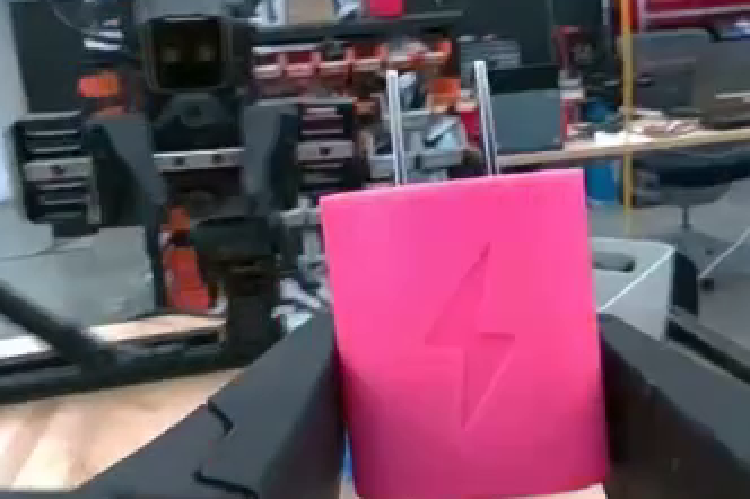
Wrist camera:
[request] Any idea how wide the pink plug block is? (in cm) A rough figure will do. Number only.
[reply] 3
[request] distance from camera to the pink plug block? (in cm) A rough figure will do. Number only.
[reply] 8
